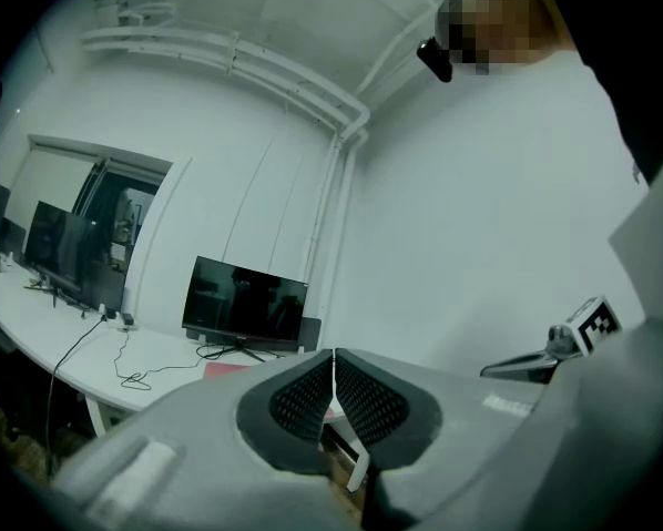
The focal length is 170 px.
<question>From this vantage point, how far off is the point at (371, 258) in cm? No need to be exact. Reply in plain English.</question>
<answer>Seen from the camera, the point at (371, 258) lies at a depth of 128 cm.</answer>
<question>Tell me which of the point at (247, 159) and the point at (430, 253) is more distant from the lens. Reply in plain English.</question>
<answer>Given the point at (247, 159) and the point at (430, 253), the farther one from the lens is the point at (247, 159).</answer>
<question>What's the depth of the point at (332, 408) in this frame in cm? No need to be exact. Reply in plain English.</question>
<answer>The camera depth at the point at (332, 408) is 52 cm.</answer>
